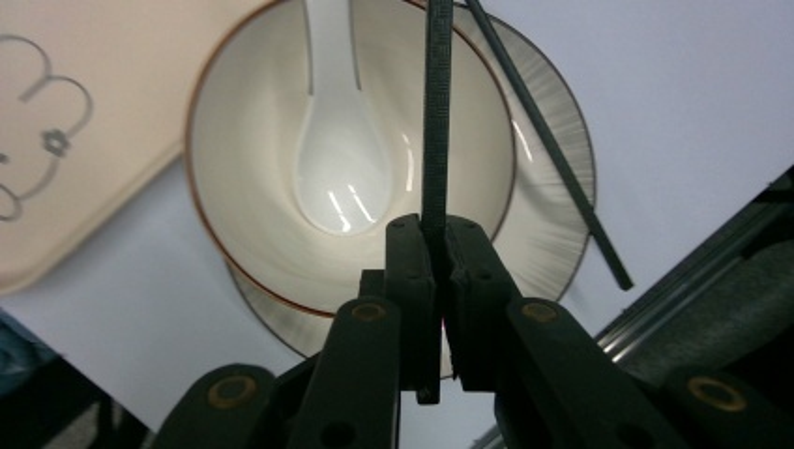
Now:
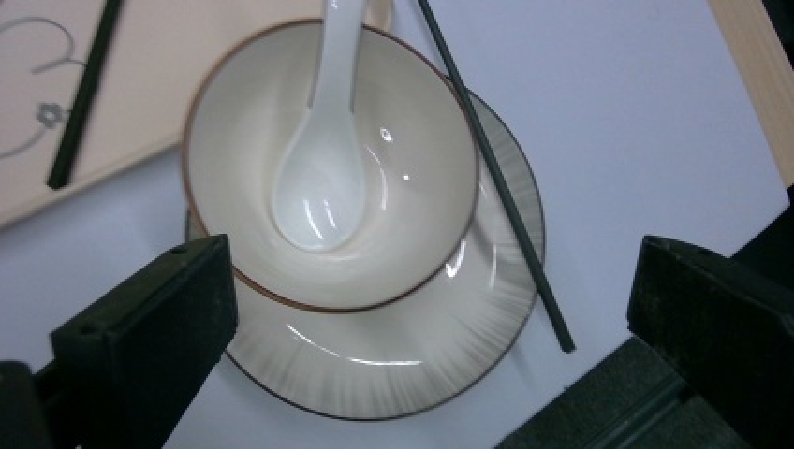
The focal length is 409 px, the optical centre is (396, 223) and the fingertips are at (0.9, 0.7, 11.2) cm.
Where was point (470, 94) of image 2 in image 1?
[494, 20]
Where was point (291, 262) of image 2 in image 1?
[323, 250]
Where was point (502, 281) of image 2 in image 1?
[550, 224]
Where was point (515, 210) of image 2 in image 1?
[556, 146]
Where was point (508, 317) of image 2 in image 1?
[560, 262]
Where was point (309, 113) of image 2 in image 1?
[313, 98]
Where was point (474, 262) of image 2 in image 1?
[521, 210]
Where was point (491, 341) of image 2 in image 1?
[545, 289]
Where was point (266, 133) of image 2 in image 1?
[274, 119]
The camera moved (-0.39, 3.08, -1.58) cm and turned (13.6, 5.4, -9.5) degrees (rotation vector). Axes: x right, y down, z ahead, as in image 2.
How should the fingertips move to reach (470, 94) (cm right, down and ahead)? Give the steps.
In image 1: (494, 20)
Lens distortion: small
Corrected for the turn = (494, 20) rotated by (-13.6, -5.4, 9.5) degrees = (469, 146)
Parallax in y = 146 − 94 = 52 px
Pixels from centre = 146 − 223 = -77 px
Depth = (focal length × move down − pixels from centre × move ahead) ÷ parallax = (409 × 3.08 − (-77) × (-1.58)) ÷ 52 = (1259.72 − 121.66) ÷ 52 = 1138.06 ÷ 52 = 21.9 cm
Right of the camera = (x − centre x) × depth ÷ focal length = (470 − 396) × 21.9 ÷ 409 = 4.0 cm
Down from the camera = (y − centre y) × depth ÷ focal length = (94 − 223) × 21.9 ÷ 409 = -6.9 cm
Offset = (right, down, depth) − fingertips = (4.0, -6.9, 21.9) − (0.9, 0.7, 11.2) = (3.1, -7.6, 10.7) cm
Would the fingertips close on that exact spot? no
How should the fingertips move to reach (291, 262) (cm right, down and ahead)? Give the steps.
In image 1: (323, 250)
Lens distortion: small
Corrected for the turn = (323, 250) rotated by (-13.6, -5.4, 9.5) degrees = (266, 335)
Parallax in y = 335 − 262 = 73 px
Pixels from centre = 335 − 223 = 112 px
Depth = (focal length × move down − pixels from centre × move ahead) ÷ parallax = (409 × 3.08 − 112 × (-1.58)) ÷ 73 = (1259.72 − (-176.96)) ÷ 73 = 1436.68 ÷ 73 = 19.7 cm
Right of the camera = (x − centre x) × depth ÷ focal length = (291 − 396) × 19.7 ÷ 409 = -5.1 cm
Down from the camera = (y − centre y) × depth ÷ focal length = (262 − 223) × 19.7 ÷ 409 = 1.9 cm
Offset = (right, down, depth) − fingertips = (-5.1, 1.9, 19.7) − (0.9, 0.7, 11.2) = (-6.0, 1.2, 8.5) cm
Would the fingertips close on that exact spot? no
